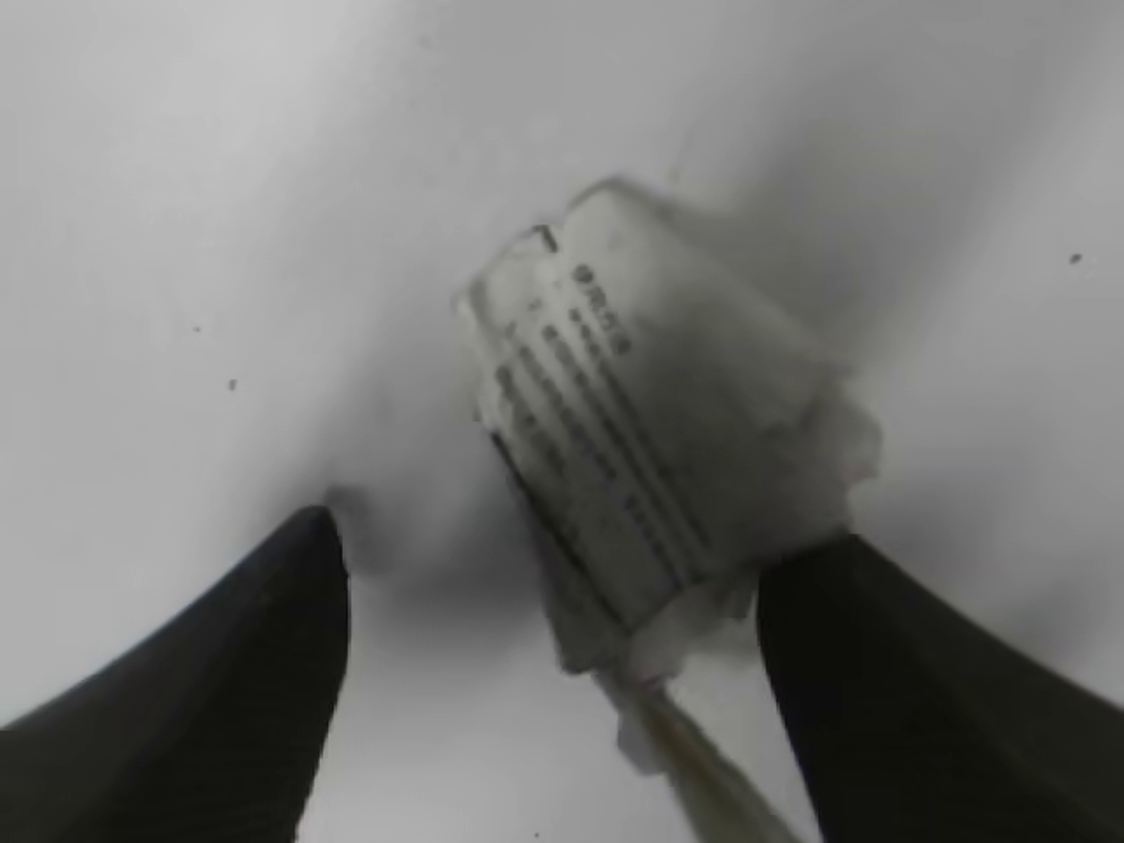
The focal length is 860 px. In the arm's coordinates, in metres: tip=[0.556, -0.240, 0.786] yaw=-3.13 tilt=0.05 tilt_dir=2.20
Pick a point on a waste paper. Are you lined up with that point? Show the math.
Waste paper: at (650, 424)
Going straight down, the gripper lands at: (557, 569)
Offset right in the picture ≈ 0.009 m
Offset up in the picture ≈ 0.031 m
Picture right, in the arm's axes = (cos(yaw), sin(yaw)) = (cos(-3.13), sin(-3.13)) = (-1.000, -0.012)
Picture up, in the arm's axes = (-sin(yaw), cos(yaw)) = (0.012, -1.000)
Move = offset right × picture right + offset up × picture up = 0.009 × (-1.000, -0.012) + 0.031 × (0.012, -1.000) = (-0.009, -0.031) m
Target = tip + move = (0.556, -0.240) + (-0.009, -0.031) = (0.547, -0.271) m
Length of the move = √((-0.009)² + (-0.031)²) = 0.032 m
Lined up (within 0.02 m)? 0.032 ≥ 0.02, so no
